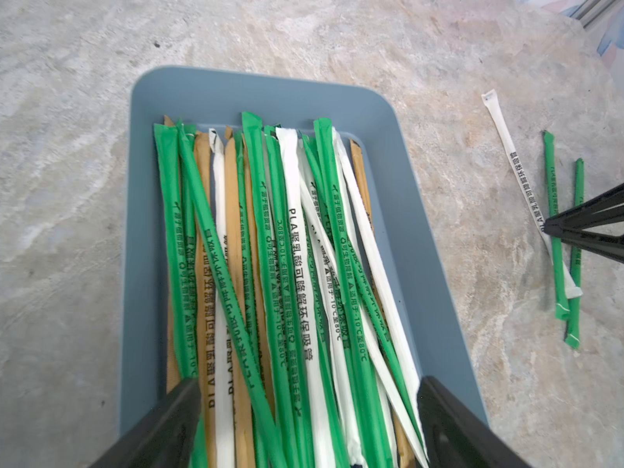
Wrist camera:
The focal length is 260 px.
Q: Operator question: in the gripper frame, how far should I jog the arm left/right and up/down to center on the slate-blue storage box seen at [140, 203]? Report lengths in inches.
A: Go 3.8 in left and 1.5 in up.
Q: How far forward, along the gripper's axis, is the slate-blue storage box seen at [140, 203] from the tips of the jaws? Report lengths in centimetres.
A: 7.8 cm from the fingertips.
